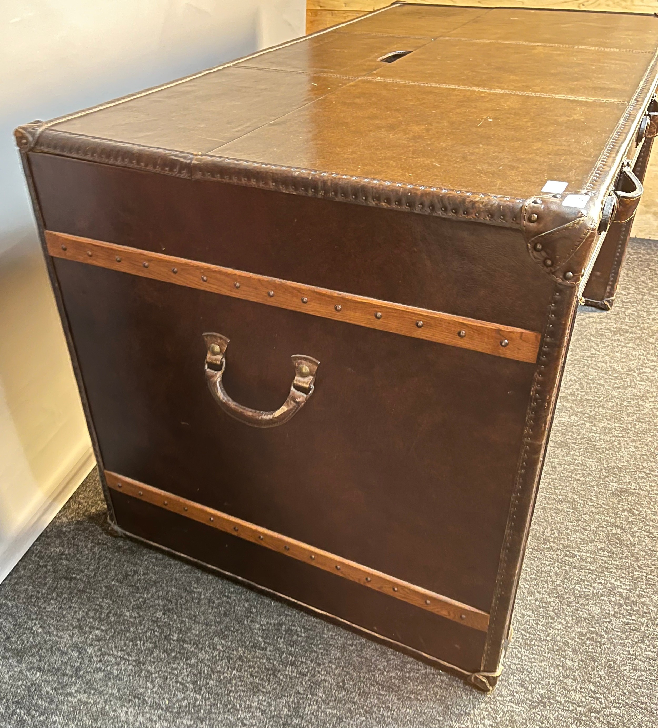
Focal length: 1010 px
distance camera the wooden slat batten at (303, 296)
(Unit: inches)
48.0 inches
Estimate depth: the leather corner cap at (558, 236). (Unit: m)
1.059 metres
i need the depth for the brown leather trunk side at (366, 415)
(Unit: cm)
127.1 centimetres
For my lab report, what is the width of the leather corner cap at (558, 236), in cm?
9.9 centimetres
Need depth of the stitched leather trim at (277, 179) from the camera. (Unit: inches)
45.8 inches
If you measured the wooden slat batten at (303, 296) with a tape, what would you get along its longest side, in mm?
599 millimetres
